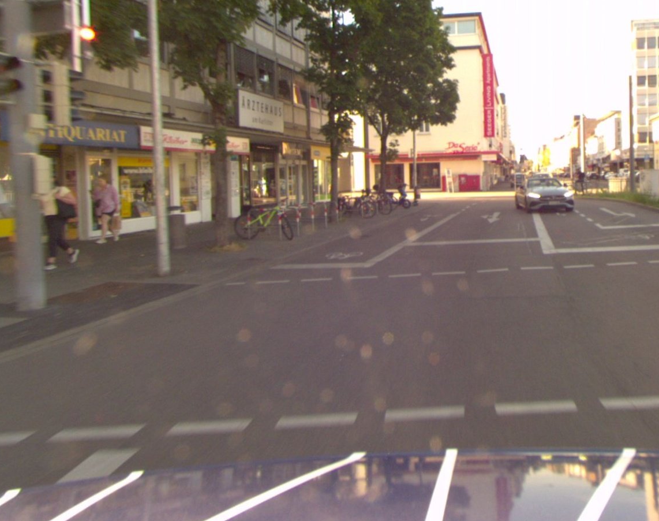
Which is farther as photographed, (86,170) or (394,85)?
(394,85)

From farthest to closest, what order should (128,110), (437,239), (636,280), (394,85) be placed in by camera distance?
(394,85)
(128,110)
(437,239)
(636,280)

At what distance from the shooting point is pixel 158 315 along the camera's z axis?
7.91 meters

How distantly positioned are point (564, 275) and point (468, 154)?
132 ft

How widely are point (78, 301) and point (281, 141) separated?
13.3m

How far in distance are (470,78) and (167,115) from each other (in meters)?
33.1

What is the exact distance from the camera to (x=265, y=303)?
7.95m

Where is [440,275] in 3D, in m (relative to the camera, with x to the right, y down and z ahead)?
(1.81, 0.25, 8.29)

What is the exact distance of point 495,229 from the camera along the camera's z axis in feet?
45.5

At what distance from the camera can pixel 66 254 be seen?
11.3 meters

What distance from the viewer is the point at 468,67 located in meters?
43.3

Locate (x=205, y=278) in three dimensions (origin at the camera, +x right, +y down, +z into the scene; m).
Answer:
(-2.01, 0.27, 10.21)

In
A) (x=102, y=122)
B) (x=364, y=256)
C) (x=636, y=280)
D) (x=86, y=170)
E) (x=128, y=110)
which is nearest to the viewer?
(x=636, y=280)

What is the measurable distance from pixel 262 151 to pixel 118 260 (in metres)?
14.5

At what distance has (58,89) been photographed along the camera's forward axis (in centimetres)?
763

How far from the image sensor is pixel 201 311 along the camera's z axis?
7.89 meters

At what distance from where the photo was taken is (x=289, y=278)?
9826 mm

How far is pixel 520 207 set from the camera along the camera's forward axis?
20.6 metres

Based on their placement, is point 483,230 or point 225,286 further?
point 483,230

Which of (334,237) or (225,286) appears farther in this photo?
(334,237)

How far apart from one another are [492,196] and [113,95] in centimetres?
1948

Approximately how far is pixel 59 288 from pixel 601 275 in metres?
8.54

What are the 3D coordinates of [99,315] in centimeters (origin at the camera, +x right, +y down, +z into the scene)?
(-284, 65, 798)
